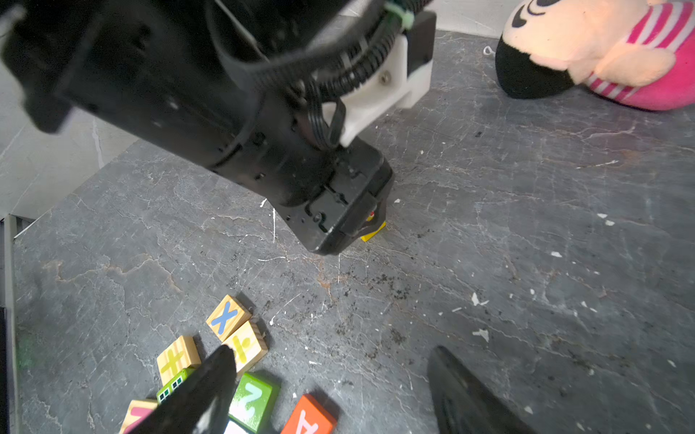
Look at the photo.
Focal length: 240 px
Query: If the block at [230, 315] were nudged slightly to the left in the image, would the gap between it and the plush doll in the photo shrink?
Result: no
Query: Compared with the block at [230, 315], which side edge of the frame is the plush doll farther from, right or left?
Result: left
Query: If the picture were mirrored top-to-bottom, would the cube at [252, 405] then sit nearer the top edge than the block at [230, 315]?
Result: yes
